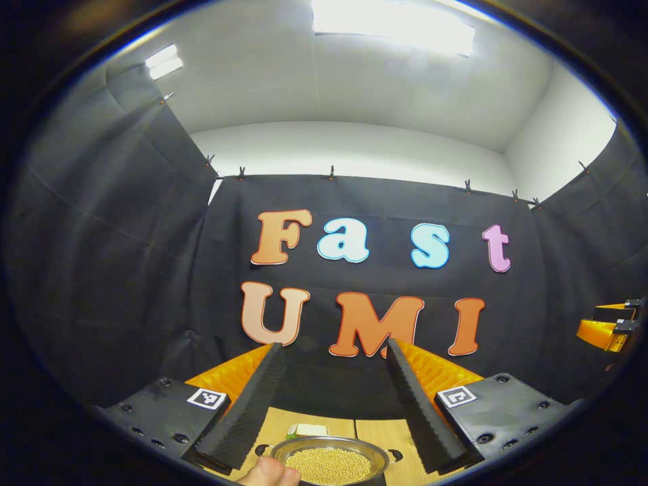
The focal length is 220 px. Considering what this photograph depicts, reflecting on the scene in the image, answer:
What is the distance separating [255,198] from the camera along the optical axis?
111.0 centimetres

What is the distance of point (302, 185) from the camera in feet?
3.765

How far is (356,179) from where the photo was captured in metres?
1.148

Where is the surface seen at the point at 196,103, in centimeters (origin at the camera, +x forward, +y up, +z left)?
(188.8, 214.2, 174.3)

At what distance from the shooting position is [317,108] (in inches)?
84.66

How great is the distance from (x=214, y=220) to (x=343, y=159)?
1465 mm

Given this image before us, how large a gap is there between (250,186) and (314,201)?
1.356 ft

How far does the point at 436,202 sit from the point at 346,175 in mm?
544

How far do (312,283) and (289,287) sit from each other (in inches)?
4.01

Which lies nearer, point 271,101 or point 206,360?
point 206,360

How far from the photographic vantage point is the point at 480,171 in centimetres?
181.8

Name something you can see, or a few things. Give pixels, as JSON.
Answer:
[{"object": "wooden tabletop", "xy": [381, 433]}, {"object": "small black side handles", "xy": [396, 454]}, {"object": "pot", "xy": [330, 462]}]

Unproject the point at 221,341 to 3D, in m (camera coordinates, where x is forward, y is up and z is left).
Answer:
(0.793, -0.506, 0.467)

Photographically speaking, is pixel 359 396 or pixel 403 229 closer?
pixel 359 396

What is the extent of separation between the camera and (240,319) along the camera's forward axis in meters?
0.825

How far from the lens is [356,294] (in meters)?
0.820

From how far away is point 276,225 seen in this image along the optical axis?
1.013 metres
